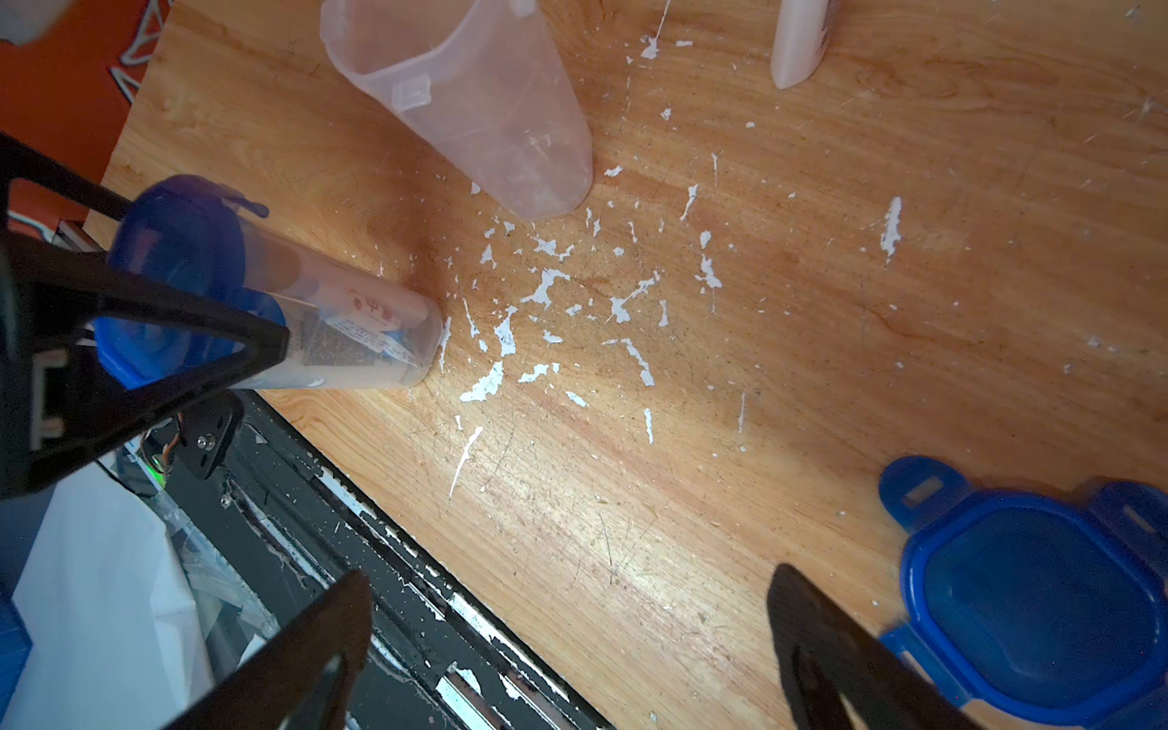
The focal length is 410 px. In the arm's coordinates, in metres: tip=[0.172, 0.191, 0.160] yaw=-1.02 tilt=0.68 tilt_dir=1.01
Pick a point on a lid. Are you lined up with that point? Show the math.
Lid: at (180, 236)
Spot straight below the gripper: (660, 486)
Offset right in the image ≈ -0.161 m
Offset up in the image ≈ 0.099 m
Image right, in the arm's axes = (cos(yaw), sin(yaw)) = (cos(-1.02), sin(-1.02)) = (0.523, -0.852)
Image up, in the arm's axes = (-sin(yaw), cos(yaw)) = (0.852, 0.523)
Move = offset right · image right + offset up · image up = -0.161 · (0.523, -0.852) + 0.099 · (0.852, 0.523) = (0.000, 0.189) m
Target = tip + move = (0.172, 0.191) + (0.000, 0.189) = (0.172, 0.380) m
Length of the move = √(0.000² + 0.189²) = 0.189 m
Lined up (within 0.02 m)? 0.189 ≥ 0.02, so no
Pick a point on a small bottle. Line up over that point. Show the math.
Small bottle: at (788, 59)
Spot straight below the gripper: (660, 486)
Offset right in the image ≈ 0.074 m
Offset up in the image ≈ 0.210 m
Image right, in the arm's axes = (cos(yaw), sin(yaw)) = (cos(-1.02), sin(-1.02)) = (0.523, -0.852)
Image up, in the arm's axes = (-sin(yaw), cos(yaw)) = (0.852, 0.523)
Move = offset right · image right + offset up · image up = 0.074 · (0.523, -0.852) + 0.210 · (0.852, 0.523) = (0.218, 0.047) m
Target = tip + move = (0.172, 0.191) + (0.218, 0.047) = (0.390, 0.238) m
Length of the move = √(0.218² + 0.047²) = 0.223 m
Lined up before moving (within 0.02 m)? 0.223 ≥ 0.02, so no
